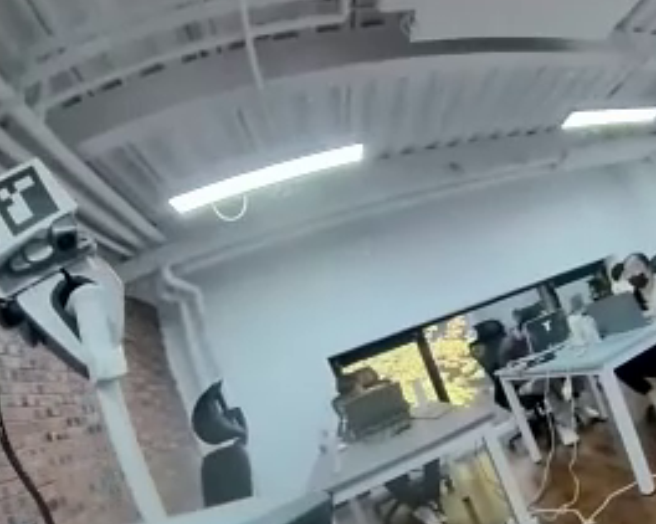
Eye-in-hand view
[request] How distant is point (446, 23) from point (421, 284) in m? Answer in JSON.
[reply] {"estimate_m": 2.3}
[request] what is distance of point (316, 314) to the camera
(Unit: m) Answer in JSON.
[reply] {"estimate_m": 3.5}
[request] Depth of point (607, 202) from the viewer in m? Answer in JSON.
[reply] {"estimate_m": 3.7}
